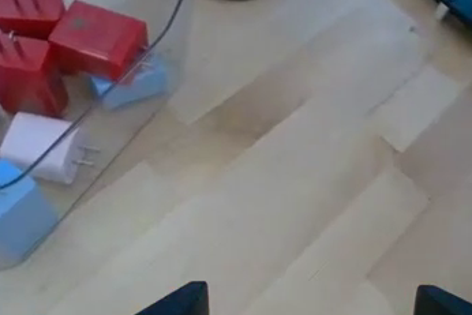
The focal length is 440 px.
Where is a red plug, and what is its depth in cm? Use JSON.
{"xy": [96, 37], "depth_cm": 31.6}
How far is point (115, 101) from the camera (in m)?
0.35
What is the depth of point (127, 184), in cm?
34.0
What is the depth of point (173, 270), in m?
0.32
